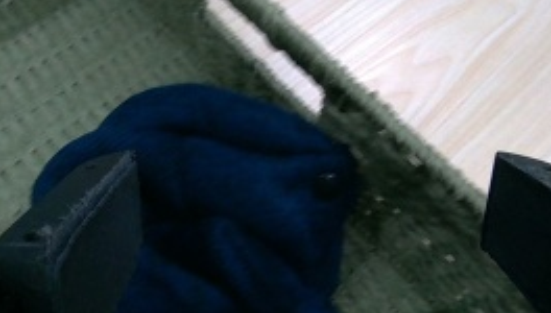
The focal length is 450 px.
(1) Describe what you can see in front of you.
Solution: A bunched-up piece of dark blue fabric lies in a green, basket-like container. Beyond the container's edge, at the top right, is a pale wood-look surface. Your two dark gripper fingers show at the left and right edges of the view.
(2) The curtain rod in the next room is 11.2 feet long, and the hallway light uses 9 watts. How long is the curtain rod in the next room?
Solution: The curtain rod in the next room is 11.2 feet long.
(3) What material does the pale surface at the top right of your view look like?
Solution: Wood
(4) Estimate the camera's range to the point at (163, 165).
Solution: 7.3 inches
(5) Is the navy cloth at (228, 211) nearer the camera than the point at (51, 284) is? Reply YES or NO.
Solution: NO
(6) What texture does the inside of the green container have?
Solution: A woven-looking, bumpy texture
